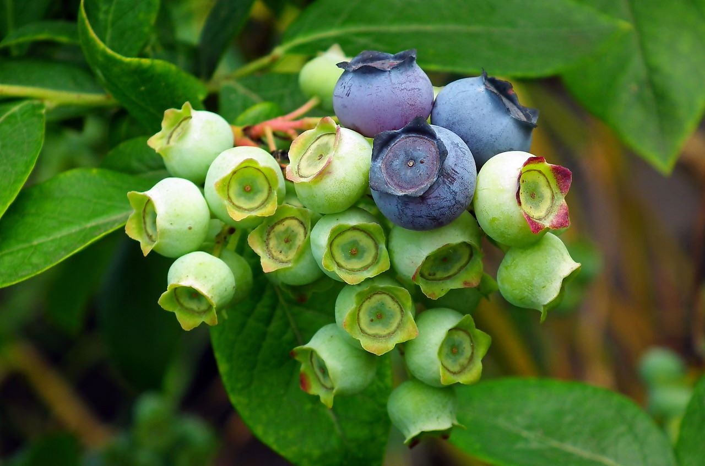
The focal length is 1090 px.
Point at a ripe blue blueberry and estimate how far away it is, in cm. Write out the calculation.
Location: (422, 175)
Edges: (383, 133), (457, 217)
Size in pixels = sqrt((457 - 383)^2 + (217 - 133)^2) = 112 px
Physical size: about 1.5 cm
Depth = focal length * physical size / size in pixels = 1090 * 1.5 / 112 = 14.6 cm
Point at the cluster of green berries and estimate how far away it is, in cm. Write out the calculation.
Location: (369, 225)
Edges: (133, 204), (559, 239)
Size in pixels = sqrt((559 - 133)^2 + (239 - 204)^2) = 427 px
Physical size: about 6.2 cm
Depth = focal length * physical size / size in pixels = 1090 * 6.2 / 427 = 15.8 cm
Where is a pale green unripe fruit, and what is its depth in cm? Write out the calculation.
Location: (521, 198)
Edges: (475, 208), (569, 187)
Size in pixels = sqrt((569 - 475)^2 + (208 - 187)^2) = 96 px
Physical size: about 1.3 cm
Depth = focal length * physical size / size in pixels = 1090 * 1.3 / 96 = 14.8 cm
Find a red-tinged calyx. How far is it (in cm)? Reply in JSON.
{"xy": [543, 194], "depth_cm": 15.2}
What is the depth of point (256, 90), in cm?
21.3
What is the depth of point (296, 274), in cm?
16.1
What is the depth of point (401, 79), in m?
0.16
